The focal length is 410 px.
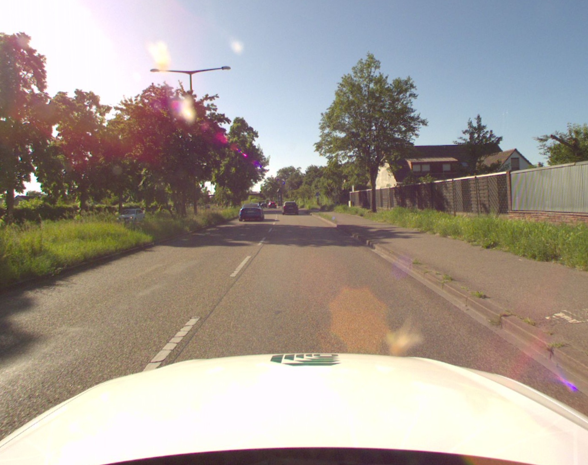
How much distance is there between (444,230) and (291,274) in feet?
23.4

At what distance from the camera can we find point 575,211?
525 inches

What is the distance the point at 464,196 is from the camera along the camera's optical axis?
2168cm

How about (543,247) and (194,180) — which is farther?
(194,180)

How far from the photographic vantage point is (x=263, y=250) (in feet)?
42.4

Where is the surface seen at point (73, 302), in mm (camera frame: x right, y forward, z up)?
(-3477, 6696, -1067)

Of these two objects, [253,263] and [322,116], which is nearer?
[253,263]

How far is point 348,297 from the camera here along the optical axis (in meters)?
6.54

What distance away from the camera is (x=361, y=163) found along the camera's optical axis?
32883 mm

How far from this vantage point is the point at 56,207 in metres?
45.1

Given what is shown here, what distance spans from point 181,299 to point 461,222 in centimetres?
974

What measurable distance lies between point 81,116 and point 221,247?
34781mm

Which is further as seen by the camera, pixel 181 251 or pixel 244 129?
pixel 244 129

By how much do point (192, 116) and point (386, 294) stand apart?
19356mm

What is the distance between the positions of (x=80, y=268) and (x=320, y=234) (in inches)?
431

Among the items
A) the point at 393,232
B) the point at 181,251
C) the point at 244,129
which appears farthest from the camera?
the point at 244,129

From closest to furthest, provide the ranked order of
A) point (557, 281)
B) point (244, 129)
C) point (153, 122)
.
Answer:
point (557, 281) → point (153, 122) → point (244, 129)

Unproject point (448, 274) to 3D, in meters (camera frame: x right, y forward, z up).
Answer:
(2.76, 7.43, -0.72)

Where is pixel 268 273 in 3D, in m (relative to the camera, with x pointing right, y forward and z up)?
(-0.53, 8.94, -0.83)

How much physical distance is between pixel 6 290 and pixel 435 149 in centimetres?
5040

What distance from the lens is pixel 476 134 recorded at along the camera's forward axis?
977 inches

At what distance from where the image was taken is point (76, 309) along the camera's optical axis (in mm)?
6274

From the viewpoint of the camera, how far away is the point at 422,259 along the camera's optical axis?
9.37 m
